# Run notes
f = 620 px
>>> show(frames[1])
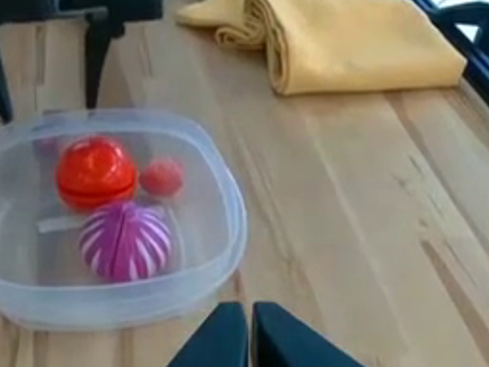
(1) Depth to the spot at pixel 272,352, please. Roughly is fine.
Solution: 0.09 m
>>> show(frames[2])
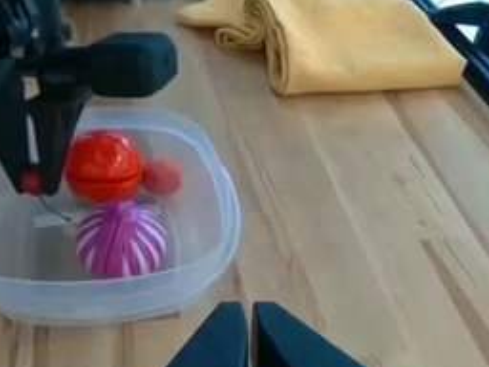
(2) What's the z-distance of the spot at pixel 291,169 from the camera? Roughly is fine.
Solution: 0.50 m
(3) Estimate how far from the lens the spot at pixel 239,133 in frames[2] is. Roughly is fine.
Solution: 0.53 m
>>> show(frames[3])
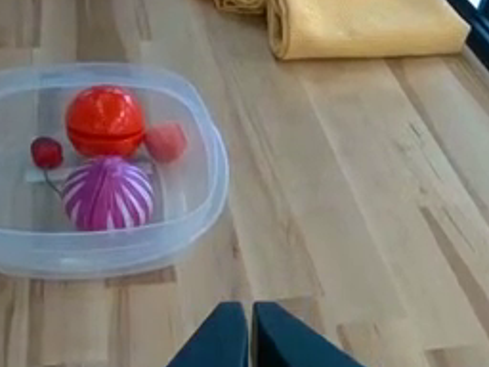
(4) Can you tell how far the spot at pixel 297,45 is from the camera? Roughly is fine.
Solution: 0.56 m
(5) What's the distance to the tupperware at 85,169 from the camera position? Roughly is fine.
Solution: 0.39 m
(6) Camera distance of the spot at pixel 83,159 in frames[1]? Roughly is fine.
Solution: 0.42 m
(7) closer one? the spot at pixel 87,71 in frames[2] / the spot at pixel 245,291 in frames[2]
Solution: The spot at pixel 87,71 in frames[2]
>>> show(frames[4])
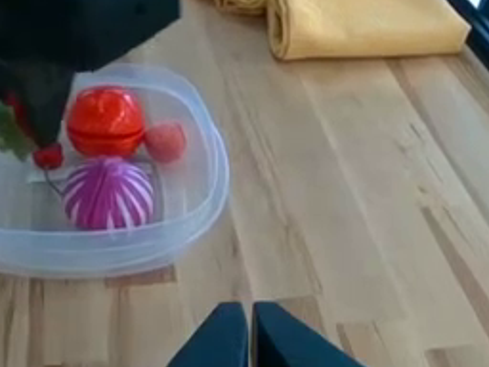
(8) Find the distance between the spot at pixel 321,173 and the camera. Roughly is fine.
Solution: 0.47 m
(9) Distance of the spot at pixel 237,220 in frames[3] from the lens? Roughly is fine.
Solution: 0.42 m
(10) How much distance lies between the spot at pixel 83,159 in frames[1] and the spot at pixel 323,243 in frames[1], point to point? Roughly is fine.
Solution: 0.18 m
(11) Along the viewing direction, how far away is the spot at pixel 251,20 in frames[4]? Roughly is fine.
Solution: 0.63 m
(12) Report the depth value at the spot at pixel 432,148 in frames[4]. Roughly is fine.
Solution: 0.51 m
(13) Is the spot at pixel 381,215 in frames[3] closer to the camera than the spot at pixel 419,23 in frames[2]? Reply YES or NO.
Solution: YES
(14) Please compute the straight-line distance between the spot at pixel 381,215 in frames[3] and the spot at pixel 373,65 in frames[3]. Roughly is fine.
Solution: 0.20 m
